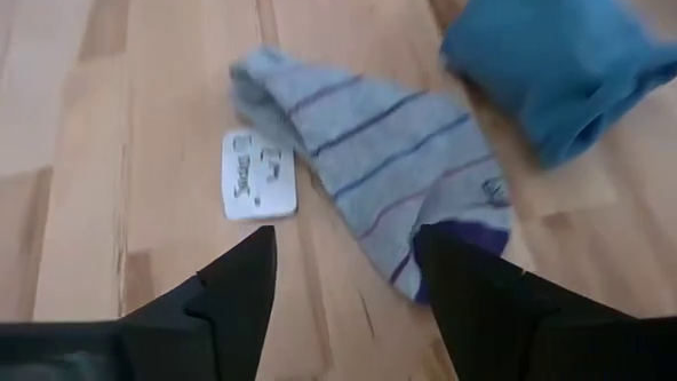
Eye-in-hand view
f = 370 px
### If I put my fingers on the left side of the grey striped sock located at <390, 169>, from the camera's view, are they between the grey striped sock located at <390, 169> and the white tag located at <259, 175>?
yes

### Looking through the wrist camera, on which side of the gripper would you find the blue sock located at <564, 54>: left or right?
right

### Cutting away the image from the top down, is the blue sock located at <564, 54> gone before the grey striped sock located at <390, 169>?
yes

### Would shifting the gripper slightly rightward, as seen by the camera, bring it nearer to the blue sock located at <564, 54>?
yes

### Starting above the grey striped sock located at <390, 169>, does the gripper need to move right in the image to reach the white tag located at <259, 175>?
no

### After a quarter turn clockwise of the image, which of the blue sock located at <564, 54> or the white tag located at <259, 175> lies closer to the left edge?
the white tag

